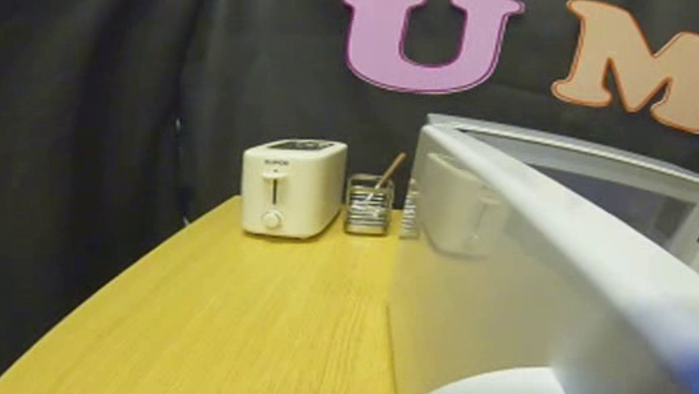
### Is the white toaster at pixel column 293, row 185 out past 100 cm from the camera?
no

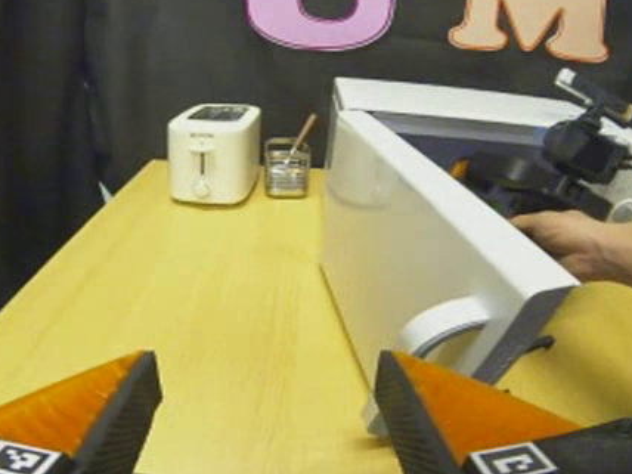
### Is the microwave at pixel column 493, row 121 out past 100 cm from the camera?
no

